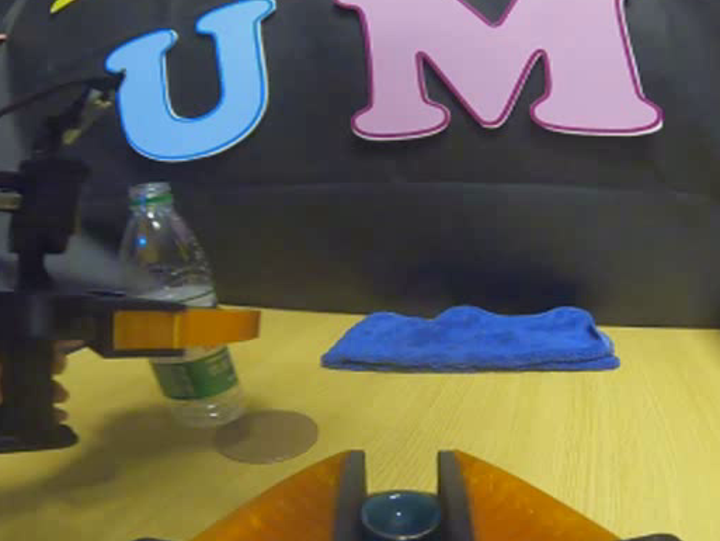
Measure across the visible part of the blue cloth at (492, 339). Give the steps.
True size: about 35.6 cm
Edges: (340, 339), (609, 339)
Size in the image = 609 - 340 = 269 px
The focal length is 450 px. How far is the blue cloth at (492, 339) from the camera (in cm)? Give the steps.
Depth = focal length * true size / size in the image = 450 * 35.6 / 269 = 59.6 cm
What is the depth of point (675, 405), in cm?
39.4
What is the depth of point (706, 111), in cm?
41.7
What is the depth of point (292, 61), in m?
0.535
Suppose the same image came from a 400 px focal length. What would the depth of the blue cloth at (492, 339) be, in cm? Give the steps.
Depth = focal length * true size / size in the image = 400 * 35.6 / 269 = 52.9 cm
